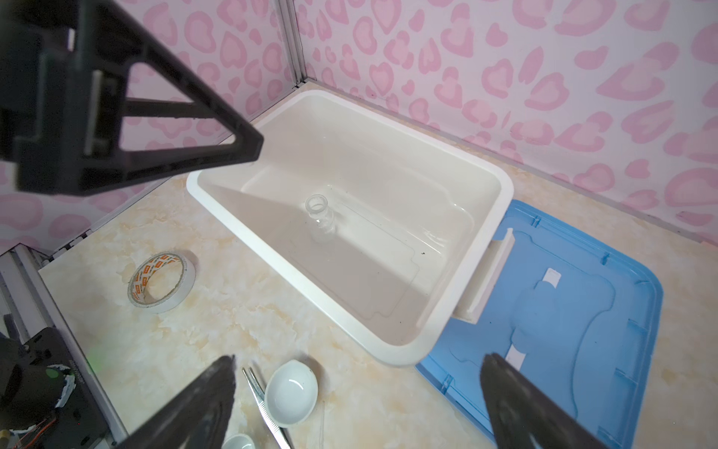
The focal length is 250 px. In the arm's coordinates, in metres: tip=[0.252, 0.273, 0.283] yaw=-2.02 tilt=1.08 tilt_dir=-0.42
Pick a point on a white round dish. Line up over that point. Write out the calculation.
White round dish: pixel (292, 388)
Where the gripper would land: (368, 401)
Gap right in the image ≈ -0.096 m
Gap up in the image ≈ 0.014 m
Image right, in the arm's axes = (cos(yaw), sin(yaw)) = (cos(-2.02), sin(-2.02)) = (-0.434, -0.901)
Image up, in the arm's axes = (-sin(yaw), cos(yaw)) = (0.901, -0.434)
Move = gap right · image right + gap up · image up = -0.096 · (-0.434, -0.901) + 0.014 · (0.901, -0.434) = (0.054, 0.080) m
New position = tip + move = (0.252, 0.273) + (0.054, 0.080) = (0.306, 0.353) m
Length of the move = √(0.054² + 0.080²) = 0.097 m
Lined up before the move (within 0.02 m)? 0.097 ≥ 0.02, so no
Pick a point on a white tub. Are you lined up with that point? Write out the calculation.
White tub: pixel (420, 200)
Where the gripper would land: (368, 401)
Gap right in the image ≈ 0.090 m
Gap up in the image ≈ 0.238 m
Image right, in the arm's axes = (cos(yaw), sin(yaw)) = (cos(-2.02), sin(-2.02)) = (-0.434, -0.901)
Image up, in the arm's axes = (-sin(yaw), cos(yaw)) = (0.901, -0.434)
Move = gap right · image right + gap up · image up = 0.090 · (-0.434, -0.901) + 0.238 · (0.901, -0.434) = (0.175, -0.184) m
New position = tip + move = (0.252, 0.273) + (0.175, -0.184) = (0.427, 0.089) m
Length of the move = √(0.175² + (-0.184)²) = 0.254 m
Lined up (within 0.02 m)? 0.254 ≥ 0.02, so no
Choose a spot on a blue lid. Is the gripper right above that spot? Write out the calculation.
Blue lid: pixel (582, 326)
Where the gripper would land: (368, 401)
Gap right in the image ≈ 0.299 m
Gap up in the image ≈ 0.078 m
Image right, in the arm's axes = (cos(yaw), sin(yaw)) = (cos(-2.02), sin(-2.02)) = (-0.434, -0.901)
Image up, in the arm's axes = (-sin(yaw), cos(yaw)) = (0.901, -0.434)
Move = gap right · image right + gap up · image up = 0.299 · (-0.434, -0.901) + 0.078 · (0.901, -0.434) = (-0.059, -0.303) m
New position = tip + move = (0.252, 0.273) + (-0.059, -0.303) = (0.193, -0.030) m
Length of the move = √((-0.059)² + (-0.303)²) = 0.309 m
Lined up (within 0.02 m)? 0.309 ≥ 0.02, so no
